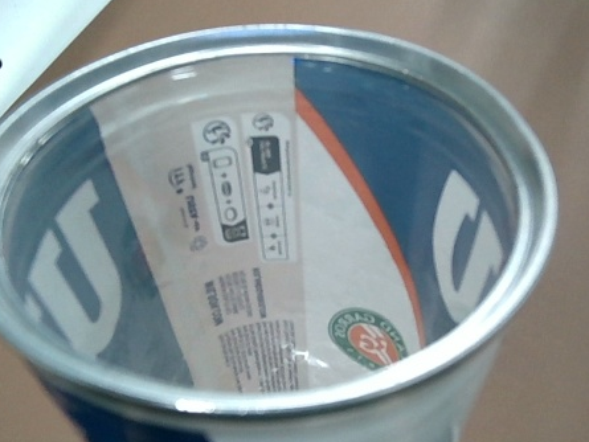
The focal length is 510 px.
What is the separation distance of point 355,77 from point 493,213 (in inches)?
1.92

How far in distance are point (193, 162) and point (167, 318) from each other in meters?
0.048

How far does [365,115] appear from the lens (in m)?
0.132

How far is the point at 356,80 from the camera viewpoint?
0.129m

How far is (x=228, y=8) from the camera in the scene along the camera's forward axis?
411mm

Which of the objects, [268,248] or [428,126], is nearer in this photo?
[428,126]

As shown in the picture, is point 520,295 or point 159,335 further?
point 159,335

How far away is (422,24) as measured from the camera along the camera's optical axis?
0.389 m

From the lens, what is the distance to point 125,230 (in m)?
0.136

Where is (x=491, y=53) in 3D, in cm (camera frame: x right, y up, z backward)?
(14.5, 12.3, -37.1)

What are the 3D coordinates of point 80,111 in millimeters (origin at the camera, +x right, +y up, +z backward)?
(-49, 25, -121)

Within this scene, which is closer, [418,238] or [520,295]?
[520,295]

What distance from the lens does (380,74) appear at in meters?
0.125

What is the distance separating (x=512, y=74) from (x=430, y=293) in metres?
0.279

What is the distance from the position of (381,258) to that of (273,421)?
0.297 ft

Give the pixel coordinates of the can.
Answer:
(261, 303)

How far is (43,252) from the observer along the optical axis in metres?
0.112

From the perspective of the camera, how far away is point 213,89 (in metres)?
0.135
